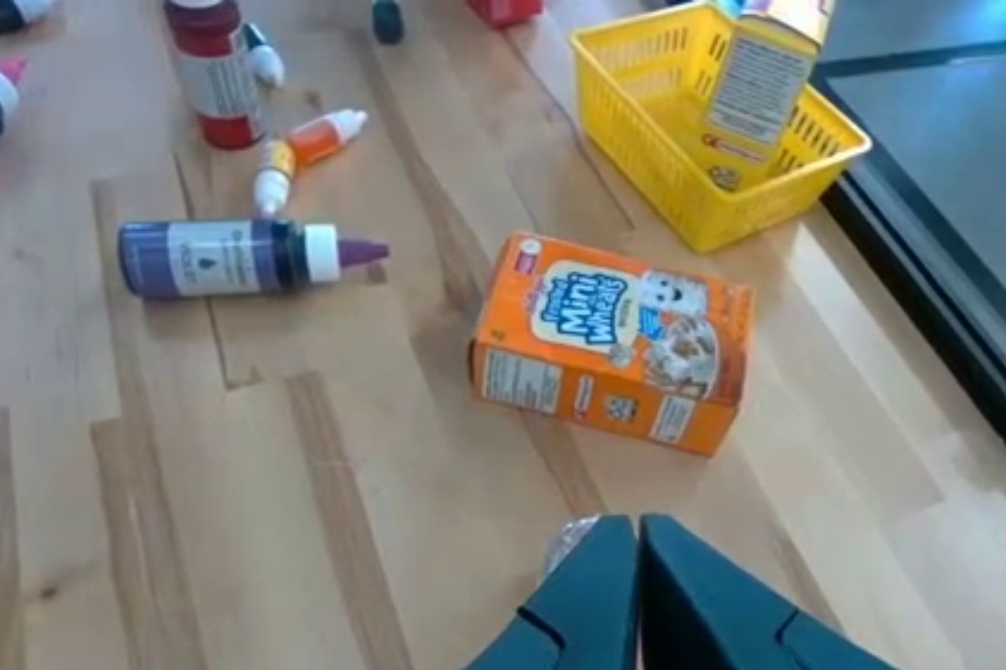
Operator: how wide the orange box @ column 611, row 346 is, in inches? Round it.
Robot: 3
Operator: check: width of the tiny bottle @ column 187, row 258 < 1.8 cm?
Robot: No
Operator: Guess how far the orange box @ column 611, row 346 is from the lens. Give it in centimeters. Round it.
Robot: 35
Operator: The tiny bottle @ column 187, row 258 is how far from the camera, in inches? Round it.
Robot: 14
